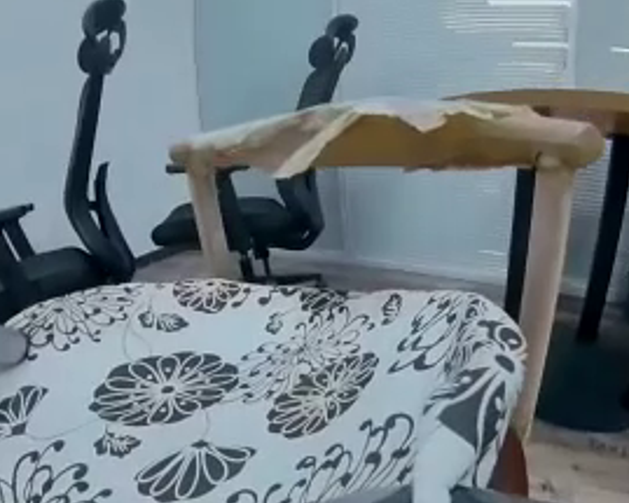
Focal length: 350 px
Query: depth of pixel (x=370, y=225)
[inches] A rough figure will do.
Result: I'd say 74 in.
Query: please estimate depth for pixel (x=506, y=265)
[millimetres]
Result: Estimated at 1473 mm.
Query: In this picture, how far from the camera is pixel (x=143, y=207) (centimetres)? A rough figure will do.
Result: About 234 cm from the camera.
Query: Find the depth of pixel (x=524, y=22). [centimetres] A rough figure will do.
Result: Roughly 116 cm from the viewpoint.
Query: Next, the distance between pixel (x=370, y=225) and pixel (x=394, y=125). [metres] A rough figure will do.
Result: They're about 1.63 m apart.
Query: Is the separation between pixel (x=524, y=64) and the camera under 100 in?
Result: yep
